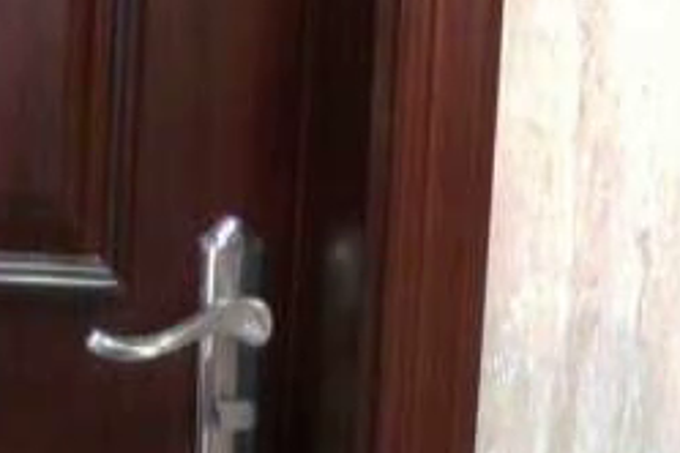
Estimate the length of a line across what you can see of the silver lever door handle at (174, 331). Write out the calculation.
True size ≈ 11.6 cm
Endpoints: (88, 342), (272, 319)
Apparent size = √((272 - 88)² + (342 - 319)²) = 185 px
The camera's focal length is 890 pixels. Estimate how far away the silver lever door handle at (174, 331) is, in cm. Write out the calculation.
Depth = focal length · true size / apparent size = 890 · 11.6 / 185 = 55.8 cm
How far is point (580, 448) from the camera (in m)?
0.61
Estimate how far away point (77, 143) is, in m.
0.56
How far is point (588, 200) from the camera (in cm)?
59.9
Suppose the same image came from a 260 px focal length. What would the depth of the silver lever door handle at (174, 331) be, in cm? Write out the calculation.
Depth = focal length · true size / apparent size = 260 · 11.6 / 185 = 16.3 cm
